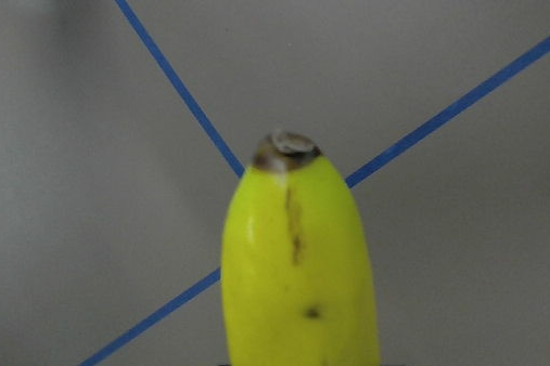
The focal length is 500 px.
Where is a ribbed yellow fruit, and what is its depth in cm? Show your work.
Pixel: (297, 288)
Opposite edges: (221, 265), (366, 253)
Size in the image = sqrt((366 - 221)^2 + (265 - 253)^2) = 145 px
Real size ≈ 3.3 cm
Distance from the camera = focal length * real size / size in the image = 500 * 3.3 / 145 = 11.4 cm
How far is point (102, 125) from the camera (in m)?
0.529
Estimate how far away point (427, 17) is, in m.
0.425
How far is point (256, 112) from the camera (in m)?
0.475
